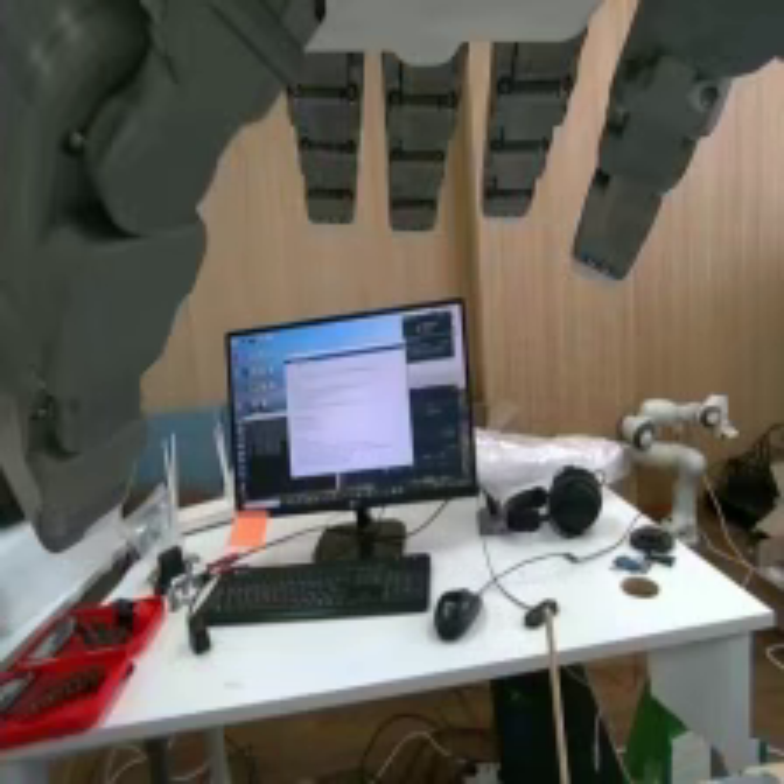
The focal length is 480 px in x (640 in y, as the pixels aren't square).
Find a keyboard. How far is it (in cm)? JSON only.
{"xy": [386, 586], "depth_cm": 89.9}
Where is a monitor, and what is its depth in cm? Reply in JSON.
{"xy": [362, 411], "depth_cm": 105.9}
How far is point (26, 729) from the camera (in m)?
0.665
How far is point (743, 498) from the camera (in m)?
2.746
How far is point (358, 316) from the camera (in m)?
1.066
